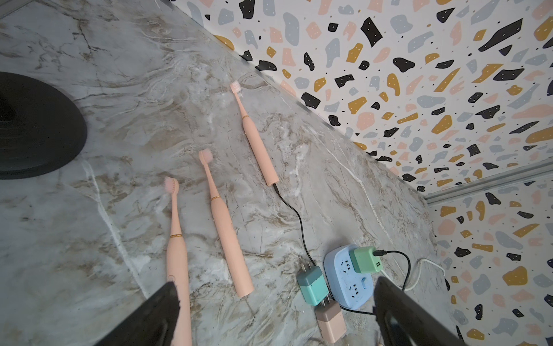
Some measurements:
the green adapter at (365, 259) observed depth:
14 inches
the blue power strip at (347, 285) range from camera:
14 inches
estimated 3D distance, the blue power strip at (347, 285) to pixel (454, 255):
24 inches
pixel (360, 317) range from camera:
15 inches
more distant: pixel (449, 315) or pixel (454, 255):
pixel (454, 255)
sensor-to-pixel (130, 173) distance:
10 inches
camera depth of pixel (409, 94):
20 inches
